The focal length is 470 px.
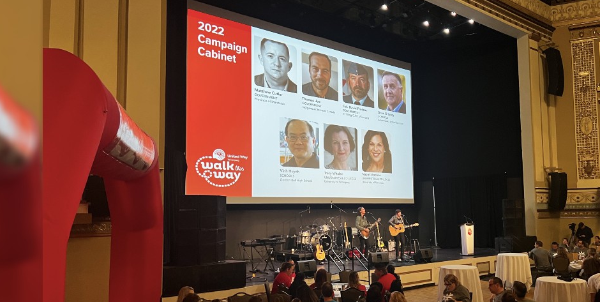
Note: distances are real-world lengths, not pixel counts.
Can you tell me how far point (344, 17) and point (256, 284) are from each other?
7.14 metres

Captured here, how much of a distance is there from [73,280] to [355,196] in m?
6.80

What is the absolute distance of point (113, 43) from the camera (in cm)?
660

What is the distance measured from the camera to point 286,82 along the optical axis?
1009 cm

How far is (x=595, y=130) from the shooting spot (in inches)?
450

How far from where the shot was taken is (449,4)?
31.4 ft

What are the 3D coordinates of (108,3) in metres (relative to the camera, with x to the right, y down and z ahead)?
(-2.49, -1.92, 6.59)

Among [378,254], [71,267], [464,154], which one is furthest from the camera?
[464,154]

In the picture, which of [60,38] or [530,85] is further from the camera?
[530,85]

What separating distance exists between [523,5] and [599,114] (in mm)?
3373

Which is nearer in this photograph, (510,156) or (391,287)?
(391,287)

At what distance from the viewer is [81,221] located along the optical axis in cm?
568

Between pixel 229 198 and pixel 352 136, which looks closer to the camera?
pixel 229 198

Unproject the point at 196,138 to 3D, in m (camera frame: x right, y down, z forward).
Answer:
(-1.78, -0.20, 8.49)

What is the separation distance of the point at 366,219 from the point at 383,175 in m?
1.53

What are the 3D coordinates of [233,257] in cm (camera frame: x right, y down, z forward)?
(-155, 251, 1122)

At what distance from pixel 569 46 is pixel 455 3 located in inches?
180

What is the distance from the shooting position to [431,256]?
32.7ft

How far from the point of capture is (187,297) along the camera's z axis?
4547mm

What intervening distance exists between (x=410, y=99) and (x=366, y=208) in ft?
10.9

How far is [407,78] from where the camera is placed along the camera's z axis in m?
13.4

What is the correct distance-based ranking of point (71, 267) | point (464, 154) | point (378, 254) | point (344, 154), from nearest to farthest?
point (71, 267) < point (378, 254) < point (344, 154) < point (464, 154)

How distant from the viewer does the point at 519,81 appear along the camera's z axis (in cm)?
1185
